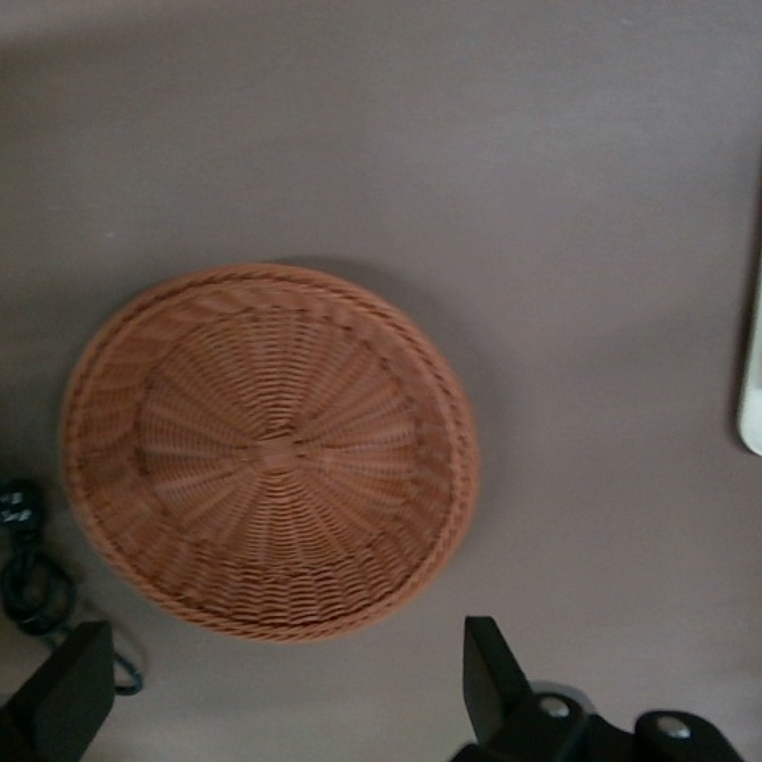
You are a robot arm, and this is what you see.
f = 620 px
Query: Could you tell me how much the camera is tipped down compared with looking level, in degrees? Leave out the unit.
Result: 72
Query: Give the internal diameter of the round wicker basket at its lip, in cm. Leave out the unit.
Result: 27.3
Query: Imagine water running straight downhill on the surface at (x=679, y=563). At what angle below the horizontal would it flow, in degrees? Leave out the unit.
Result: 0
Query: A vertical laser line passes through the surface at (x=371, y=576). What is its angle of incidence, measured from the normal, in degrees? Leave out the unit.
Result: 51
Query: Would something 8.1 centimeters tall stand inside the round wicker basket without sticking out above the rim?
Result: no
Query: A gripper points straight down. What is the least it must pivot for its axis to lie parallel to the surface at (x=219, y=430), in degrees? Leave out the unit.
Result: 89
